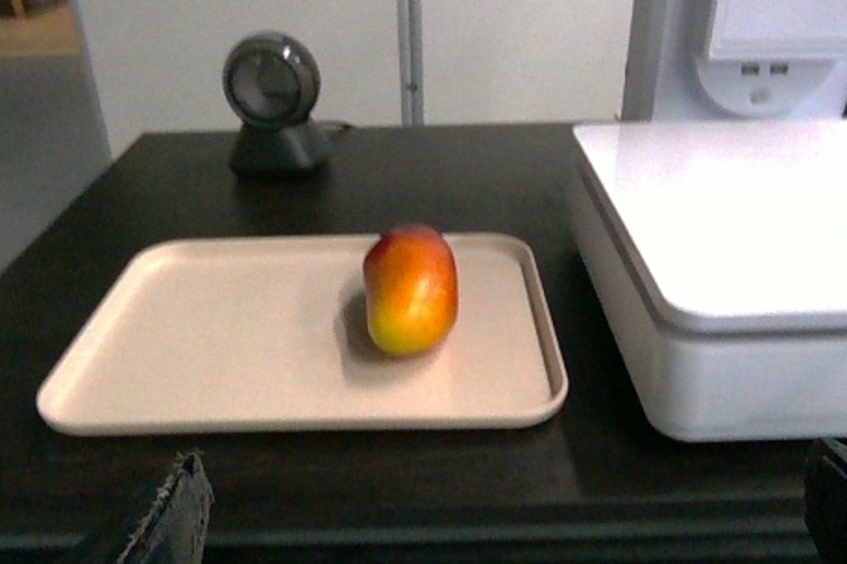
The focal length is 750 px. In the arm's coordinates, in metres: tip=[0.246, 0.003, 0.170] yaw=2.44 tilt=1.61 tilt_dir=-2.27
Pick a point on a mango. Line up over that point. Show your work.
Mango: pixel (409, 291)
Where the gripper would land: below the image
Error right in the image ≈ -0.026 m
Error up in the image ≈ 0.316 m
Image right, in the arm's axes = (cos(yaw), sin(yaw)) = (cos(2.44), sin(2.44)) = (-0.764, 0.645)
Image up, in the arm's axes = (-sin(yaw), cos(yaw)) = (-0.645, -0.764)
Move = error right * image right + error up * image up = -0.026 * (-0.764, 0.645) + 0.316 * (-0.645, -0.764) = (-0.184, -0.258) m
Goal = tip + move = (0.246, 0.003) + (-0.184, -0.258) = (0.062, -0.255) m
Distance to move = sqrt((-0.184)^2 + (-0.258)^2) = 0.317 m
Lined up already (within 0.02 m)? 0.317 >= 0.02, so no
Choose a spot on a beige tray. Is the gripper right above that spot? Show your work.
Beige tray: pixel (195, 365)
Where the gripper would land: below the image
Error right in the image ≈ -0.162 m
Error up in the image ≈ 0.314 m
Image right, in the arm's axes = (cos(yaw), sin(yaw)) = (cos(2.44), sin(2.44)) = (-0.764, 0.645)
Image up, in the arm's axes = (-sin(yaw), cos(yaw)) = (-0.645, -0.764)
Move = error right * image right + error up * image up = -0.162 * (-0.764, 0.645) + 0.314 * (-0.645, -0.764) = (-0.079, -0.344) m
Goal = tip + move = (0.246, 0.003) + (-0.079, -0.344) = (0.167, -0.341) m
Distance to move = sqrt((-0.079)^2 + (-0.344)^2) = 0.353 m
Lined up (within 0.02 m)? 0.353 >= 0.02, so no
